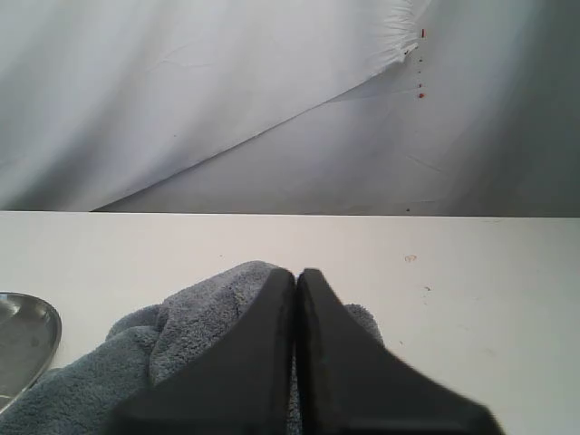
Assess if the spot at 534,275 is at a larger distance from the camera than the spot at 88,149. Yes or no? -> no
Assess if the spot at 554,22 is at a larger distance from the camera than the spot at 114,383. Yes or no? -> yes
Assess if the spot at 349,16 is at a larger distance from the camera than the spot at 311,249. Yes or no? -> yes
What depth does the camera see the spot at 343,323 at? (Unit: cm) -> 8.6 centimetres
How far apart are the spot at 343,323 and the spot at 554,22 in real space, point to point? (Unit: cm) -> 87.2 centimetres
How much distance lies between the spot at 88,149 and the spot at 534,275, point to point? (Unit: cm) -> 90.8 centimetres
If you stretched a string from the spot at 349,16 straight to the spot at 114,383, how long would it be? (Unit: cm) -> 71.8 centimetres
